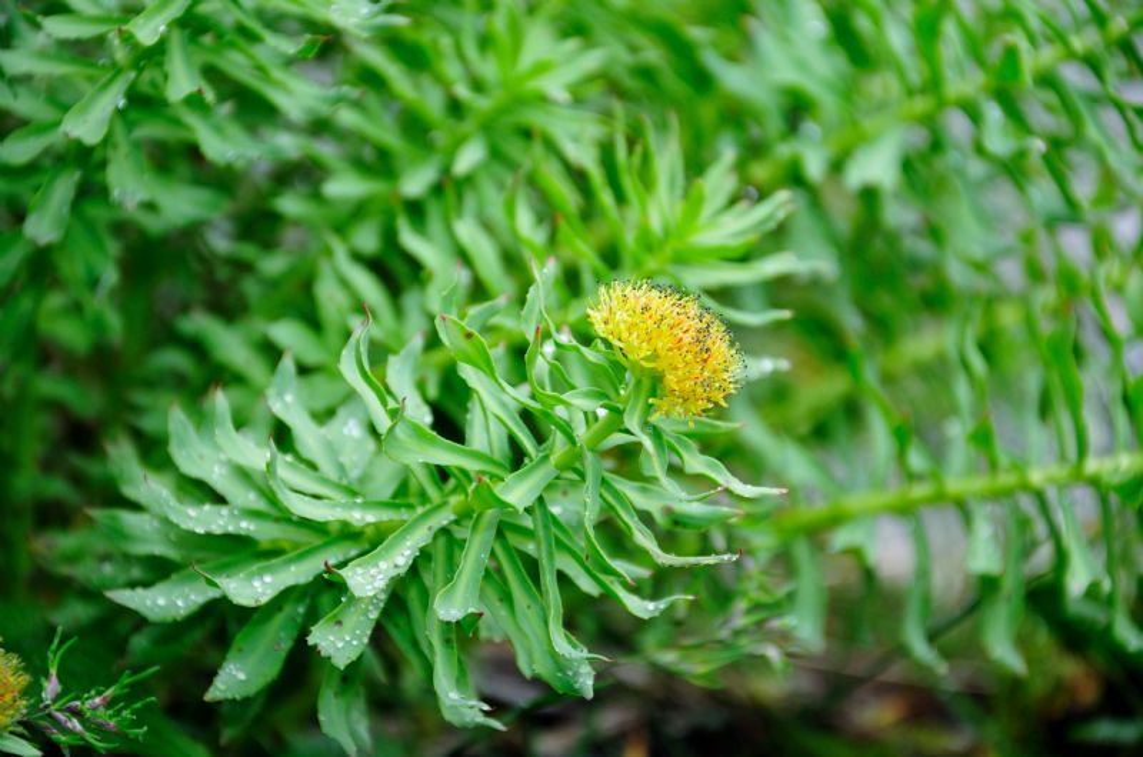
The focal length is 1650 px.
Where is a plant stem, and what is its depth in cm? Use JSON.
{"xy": [589, 440], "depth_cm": 30.2}
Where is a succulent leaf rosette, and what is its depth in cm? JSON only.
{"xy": [446, 500], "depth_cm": 31.4}
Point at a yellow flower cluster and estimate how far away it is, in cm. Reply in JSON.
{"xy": [670, 343], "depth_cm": 28.7}
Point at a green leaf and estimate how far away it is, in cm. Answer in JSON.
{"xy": [449, 656], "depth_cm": 30.3}
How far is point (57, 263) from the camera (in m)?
0.377
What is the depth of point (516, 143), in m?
0.409
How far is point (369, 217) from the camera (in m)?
0.408
